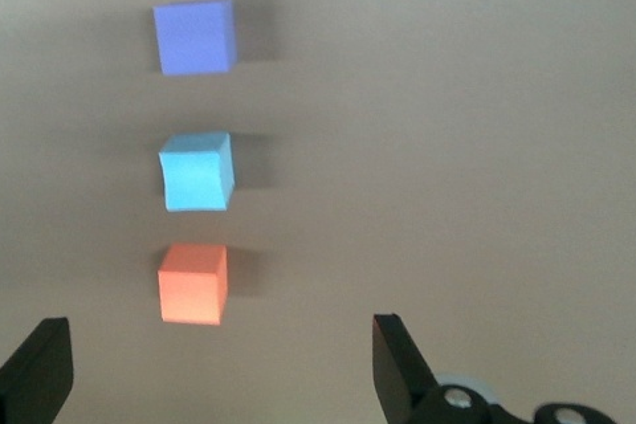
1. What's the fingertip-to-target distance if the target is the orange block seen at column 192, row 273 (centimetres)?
37.7 centimeters
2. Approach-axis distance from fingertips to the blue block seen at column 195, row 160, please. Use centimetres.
31.8 centimeters
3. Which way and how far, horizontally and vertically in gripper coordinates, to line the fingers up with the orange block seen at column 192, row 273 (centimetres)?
Left 5.1 centimeters, down 12.2 centimeters
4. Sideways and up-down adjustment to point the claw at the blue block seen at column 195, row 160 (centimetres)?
Left 4.3 centimeters, up 0.1 centimeters
